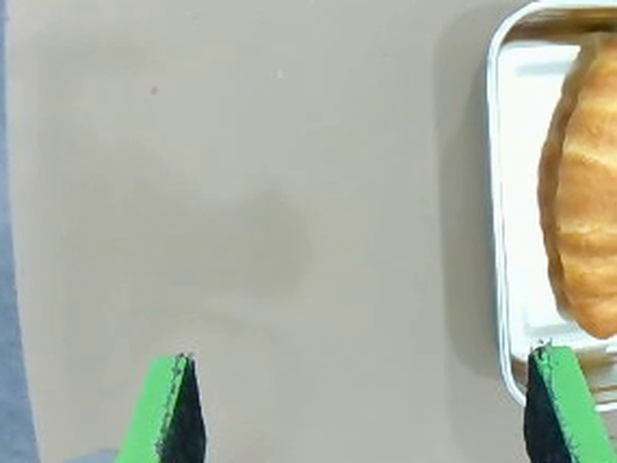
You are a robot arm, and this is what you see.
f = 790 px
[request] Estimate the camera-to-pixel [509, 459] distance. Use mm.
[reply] 397 mm.
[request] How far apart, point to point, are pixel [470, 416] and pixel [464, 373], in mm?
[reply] 25 mm.
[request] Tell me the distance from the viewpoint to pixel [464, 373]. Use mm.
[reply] 390 mm.
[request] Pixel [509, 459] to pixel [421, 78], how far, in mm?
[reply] 204 mm.
